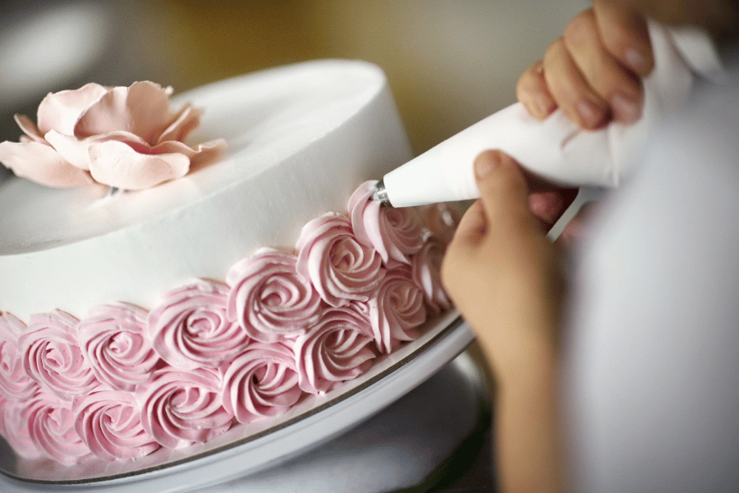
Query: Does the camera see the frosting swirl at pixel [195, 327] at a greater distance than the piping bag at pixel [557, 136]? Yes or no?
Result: Yes.
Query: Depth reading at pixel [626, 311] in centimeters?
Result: 41.2
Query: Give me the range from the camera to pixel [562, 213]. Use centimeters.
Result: 58.6
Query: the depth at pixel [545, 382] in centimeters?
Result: 42.7
